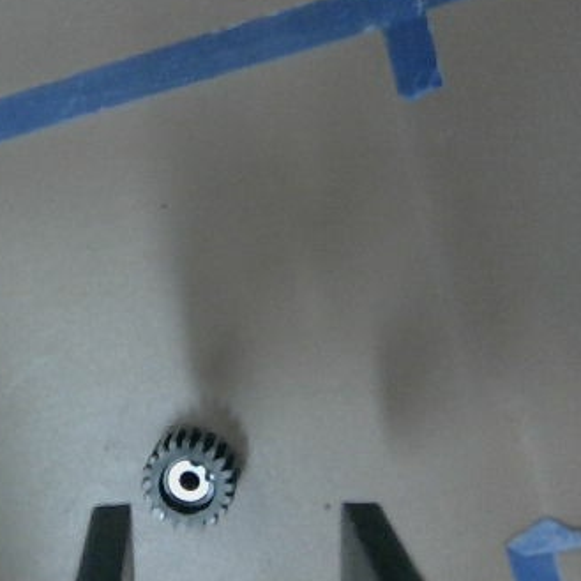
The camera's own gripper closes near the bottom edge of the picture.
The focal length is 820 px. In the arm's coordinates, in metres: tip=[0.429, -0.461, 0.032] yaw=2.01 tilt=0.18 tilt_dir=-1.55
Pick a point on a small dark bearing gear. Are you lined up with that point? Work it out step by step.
Small dark bearing gear: at (193, 467)
Going straight down, the gripper lands at: (250, 499)
Gap right in the image ~ -0.014 m
Gap up in the image ~ 0.009 m
Image right, in the arm's axes = (cos(yaw), sin(yaw)) = (cos(2.01), sin(2.01)) = (-0.425, 0.905)
Image up, in the arm's axes = (-sin(yaw), cos(yaw)) = (-0.905, -0.425)
Move = gap right * image right + gap up * image up = -0.014 * (-0.425, 0.905) + 0.009 * (-0.905, -0.425) = (-0.002, -0.016) m
New position = tip + move = (0.429, -0.461) + (-0.002, -0.016) = (0.427, -0.477) m
Length of the move = sqrt((-0.002)**2 + (-0.016)**2) = 0.016 m
Lined up (within 0.02 m)? 0.016 < 0.02, so yes
